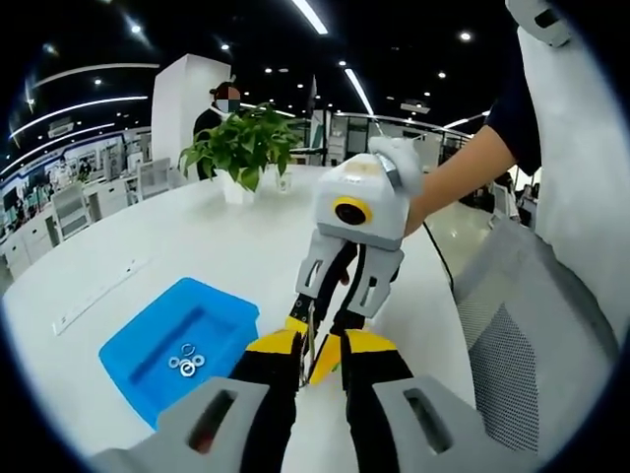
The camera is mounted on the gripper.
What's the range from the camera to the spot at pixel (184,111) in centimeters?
about 210.4 cm
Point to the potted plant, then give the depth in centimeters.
(241,143), 50.3 cm
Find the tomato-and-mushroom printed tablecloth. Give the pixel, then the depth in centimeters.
I don't see the tomato-and-mushroom printed tablecloth anywhere in the frame.
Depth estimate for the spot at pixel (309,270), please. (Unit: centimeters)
about 17.9 cm
